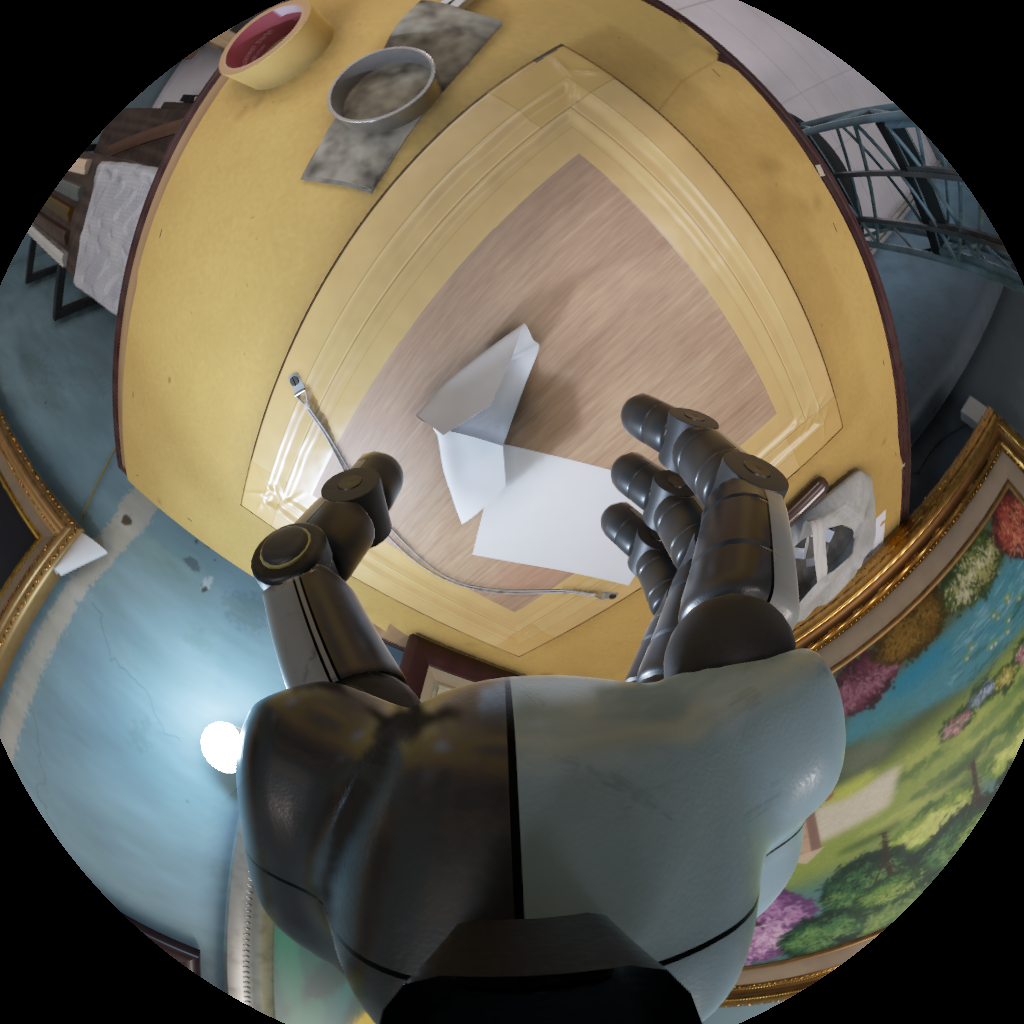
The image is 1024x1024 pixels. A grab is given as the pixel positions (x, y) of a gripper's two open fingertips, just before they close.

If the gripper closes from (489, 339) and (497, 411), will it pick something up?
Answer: Yes

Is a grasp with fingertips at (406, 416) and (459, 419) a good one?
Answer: No

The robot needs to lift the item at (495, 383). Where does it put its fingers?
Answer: [[461, 361], [499, 407]]

